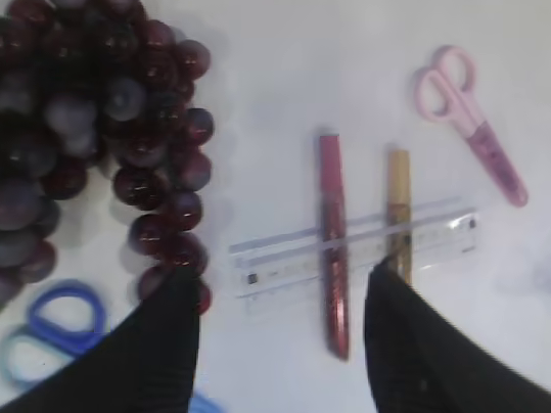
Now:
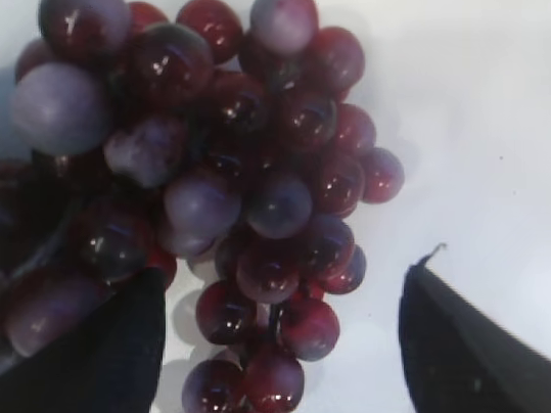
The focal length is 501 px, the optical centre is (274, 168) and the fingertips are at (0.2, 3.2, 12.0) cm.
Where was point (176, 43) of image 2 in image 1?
[2, 27]
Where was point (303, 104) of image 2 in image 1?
[109, 31]
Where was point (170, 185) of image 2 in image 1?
[42, 109]
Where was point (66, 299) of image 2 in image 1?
[11, 189]
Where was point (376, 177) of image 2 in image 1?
[183, 58]
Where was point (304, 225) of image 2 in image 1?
[144, 102]
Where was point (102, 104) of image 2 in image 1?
out of view
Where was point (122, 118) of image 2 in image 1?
out of view
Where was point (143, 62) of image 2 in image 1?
out of view
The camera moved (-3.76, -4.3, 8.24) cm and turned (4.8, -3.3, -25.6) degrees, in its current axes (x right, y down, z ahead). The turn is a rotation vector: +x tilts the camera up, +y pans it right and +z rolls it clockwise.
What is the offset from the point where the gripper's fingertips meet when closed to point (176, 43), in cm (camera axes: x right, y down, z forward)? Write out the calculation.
Same point in image 1: (2, 27)
Lens distortion: too large to triangulate
Estimated depth ~ 10.6 cm
Right of the camera = (x - centre x) * depth / focal length = (176 - 274) * 10.6 / 501 = -2.1 cm
Down from the camera = (y - centre y) * depth / focal length = (43 - 168) * 10.6 / 501 = -2.6 cm
From the fingertips = (right, down, depth) - fingertips = (-2.1, -2.6, 10.6) - (0.2, 3.2, 12.0) = (-2.3, -5.8, -1.4) cm
If I closed now, would that point be between the fingertips? no
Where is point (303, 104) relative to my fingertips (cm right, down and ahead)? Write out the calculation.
Same point in image 1: (109, 31)
Lens distortion: small
Corrected for the turn = (109, 31) rotated by (-4.8, 3.3, 25.6) degrees = (206, 26)
Disparity in x = 206 - 303 = -97 px
Pixels from centre = 206 - 274 = -68 px
Depth = (focal length * move right - pixels from centre * move ahead) / disparity = (501 * (-3.76) - (-68) * 8.24) / (-97) = (-1883.76 - (-560.32)) / (-97) = -1323.44 / (-97) = 13.6 cm
Right of the camera = (x - centre x) * depth / focal length = (303 - 274) * 13.6 / 501 = 0.8 cm
Down from the camera = (y - centre y) * depth / focal length = (104 - 168) * 13.6 / 501 = -1.7 cm
From the fingertips = (right, down, depth) - fingertips = (0.8, -1.7, 13.6) - (0.2, 3.2, 12.0) = (0.6, -4.9, 1.6) cm
If I closed now, would that point be between the fingertips? no
